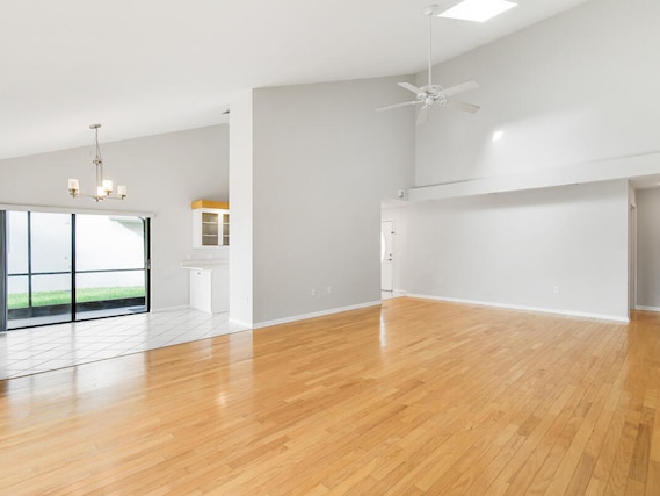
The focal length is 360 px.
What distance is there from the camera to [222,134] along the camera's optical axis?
7.85 metres

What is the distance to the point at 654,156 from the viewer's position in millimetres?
4970

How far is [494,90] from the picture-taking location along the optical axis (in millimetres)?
6899

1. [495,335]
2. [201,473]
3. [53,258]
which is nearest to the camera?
[201,473]

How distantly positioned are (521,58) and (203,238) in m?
7.08

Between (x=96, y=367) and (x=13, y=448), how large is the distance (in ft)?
5.16

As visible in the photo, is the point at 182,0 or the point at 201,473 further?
the point at 182,0

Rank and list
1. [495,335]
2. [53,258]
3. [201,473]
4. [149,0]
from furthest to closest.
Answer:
[53,258], [495,335], [149,0], [201,473]

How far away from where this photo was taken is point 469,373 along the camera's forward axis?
11.5ft

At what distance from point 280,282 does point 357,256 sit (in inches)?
72.1

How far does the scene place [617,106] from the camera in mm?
5421

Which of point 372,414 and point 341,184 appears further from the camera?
point 341,184

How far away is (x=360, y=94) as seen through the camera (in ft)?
22.8

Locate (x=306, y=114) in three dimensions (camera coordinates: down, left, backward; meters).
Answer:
(-2.29, 0.39, -6.14)

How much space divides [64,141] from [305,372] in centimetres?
500

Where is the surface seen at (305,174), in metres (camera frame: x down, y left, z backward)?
(-1.25, 0.41, -6.15)

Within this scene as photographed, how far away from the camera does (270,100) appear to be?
5.67 m

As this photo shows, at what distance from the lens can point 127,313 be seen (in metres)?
6.84

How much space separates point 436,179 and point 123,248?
656cm

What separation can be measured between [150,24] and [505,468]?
3.90 metres

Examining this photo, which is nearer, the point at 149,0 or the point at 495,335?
the point at 149,0

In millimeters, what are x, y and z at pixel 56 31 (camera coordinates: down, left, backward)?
(-1461, 1849, -2479)

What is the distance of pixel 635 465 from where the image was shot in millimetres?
2003
